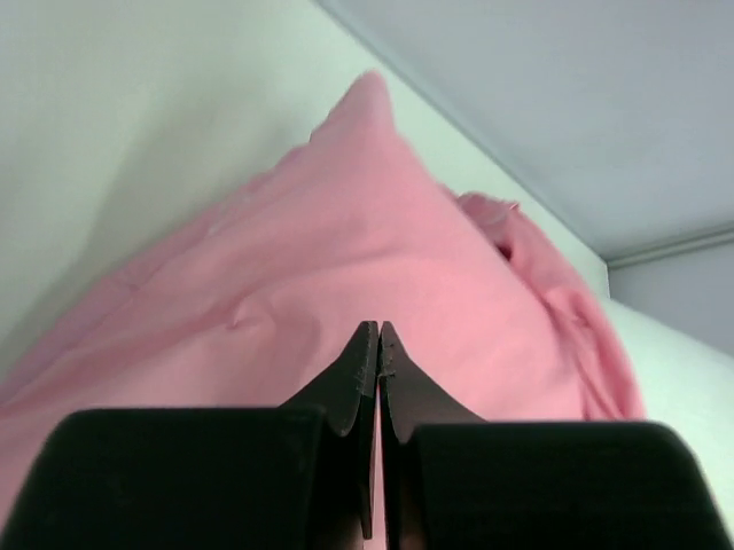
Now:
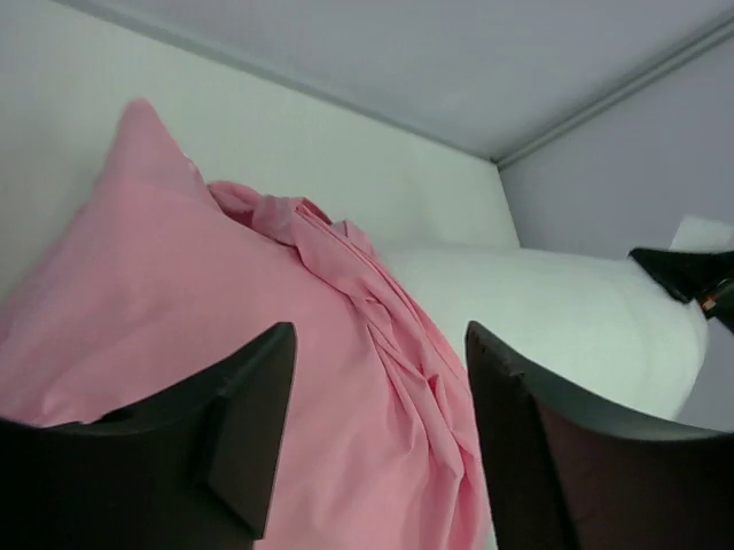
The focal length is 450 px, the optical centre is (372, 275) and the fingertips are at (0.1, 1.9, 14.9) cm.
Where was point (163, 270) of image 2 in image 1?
[402, 220]
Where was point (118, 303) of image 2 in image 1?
[353, 229]
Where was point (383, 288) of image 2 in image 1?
[595, 311]
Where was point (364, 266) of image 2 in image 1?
[579, 284]
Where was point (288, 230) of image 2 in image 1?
[501, 228]
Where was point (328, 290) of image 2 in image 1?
[535, 297]
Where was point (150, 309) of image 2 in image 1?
[386, 246]
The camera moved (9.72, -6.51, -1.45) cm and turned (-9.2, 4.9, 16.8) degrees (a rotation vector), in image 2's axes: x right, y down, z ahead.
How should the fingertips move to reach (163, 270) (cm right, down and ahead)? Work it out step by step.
Match in image 1: (402, 220)
Lens distortion: small
Without the rotation = (402, 220) rotated by (9.2, -4.9, -16.8) degrees = (336, 145)
Shift in x = 336 - 163 = 173 px
Pixels from centre = 336 - 372 = -36 px
Depth = (focal length · move right - pixels from centre · move ahead) / shift = (450 · 9.72 - (-36) · (-1.45)) / 173 = (4374 - 52.2) / 173 = 4321.8 / 173 = 25.0 cm
Right of the camera = (x - centre x) · depth / focal length = (163 - 372) · 25.0 / 450 = -11.6 cm
Down from the camera = (y - centre y) · depth / focal length = (270 - 275) · 25.0 / 450 = -0.3 cm
From the fingertips = (right, down, depth) - fingertips = (-11.6, -0.3, 25.0) - (0.1, 1.9, 14.9) = (-11.7, -2.2, 10.1) cm
Between the fingers? no
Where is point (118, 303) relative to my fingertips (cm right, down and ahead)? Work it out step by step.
Match in image 1: (353, 229)
Lens distortion: small
Without the rotation = (353, 229) rotated by (9.2, -4.9, -16.8) degrees = (290, 168)
Shift in x = 290 - 118 = 172 px
Pixels from centre = 290 - 372 = -82 px
Depth = (focal length · move right - pixels from centre · move ahead) / shift = (450 · 9.72 - (-82) · (-1.45)) / 172 = (4374 - 118.9) / 172 = 4255.1 / 172 = 24.7 cm
Right of the camera ≈ -14.1 cm
Down from the camera ≈ 1.5 cm
From the fingertips = (right, down, depth) - fingertips = (-14.1, 1.5, 24.7) - (0.1, 1.9, 14.9) = (-14.2, -0.4, 9.8) cm
Between the fingers? no
